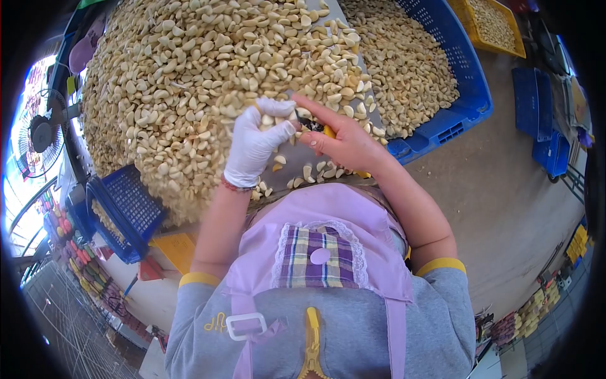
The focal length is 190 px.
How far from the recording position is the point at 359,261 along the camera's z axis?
179mm

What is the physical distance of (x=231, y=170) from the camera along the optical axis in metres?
0.262

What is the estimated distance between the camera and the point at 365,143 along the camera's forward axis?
23.6 cm

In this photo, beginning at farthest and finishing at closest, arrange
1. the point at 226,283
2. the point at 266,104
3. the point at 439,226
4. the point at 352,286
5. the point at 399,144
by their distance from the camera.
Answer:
the point at 399,144, the point at 439,226, the point at 266,104, the point at 226,283, the point at 352,286

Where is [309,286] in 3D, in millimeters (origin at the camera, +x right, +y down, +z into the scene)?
(5, 79, 150)

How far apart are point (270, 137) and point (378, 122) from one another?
9.13 inches

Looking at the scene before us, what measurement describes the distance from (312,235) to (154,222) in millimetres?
425

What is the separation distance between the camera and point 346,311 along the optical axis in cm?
15.7

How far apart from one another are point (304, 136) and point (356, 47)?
21.9 centimetres

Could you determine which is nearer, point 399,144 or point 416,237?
point 416,237

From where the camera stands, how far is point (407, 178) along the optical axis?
0.256 metres

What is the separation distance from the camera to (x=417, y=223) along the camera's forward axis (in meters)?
0.269

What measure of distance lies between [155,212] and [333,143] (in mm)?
458

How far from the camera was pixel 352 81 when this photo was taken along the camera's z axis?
0.297 m

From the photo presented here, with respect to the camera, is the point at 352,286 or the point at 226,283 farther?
the point at 226,283

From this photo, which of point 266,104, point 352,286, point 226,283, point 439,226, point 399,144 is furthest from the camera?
point 399,144

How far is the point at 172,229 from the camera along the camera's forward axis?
20.20 inches

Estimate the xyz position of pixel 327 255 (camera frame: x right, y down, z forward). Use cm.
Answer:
(2.2, 5.8, 17.1)

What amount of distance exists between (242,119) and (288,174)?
21.0cm

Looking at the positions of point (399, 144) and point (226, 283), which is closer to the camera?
point (226, 283)

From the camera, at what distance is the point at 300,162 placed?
42.2 centimetres

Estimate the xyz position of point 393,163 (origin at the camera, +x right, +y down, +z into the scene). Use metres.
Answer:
(0.126, -0.039, 0.250)

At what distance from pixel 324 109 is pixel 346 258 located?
0.182m
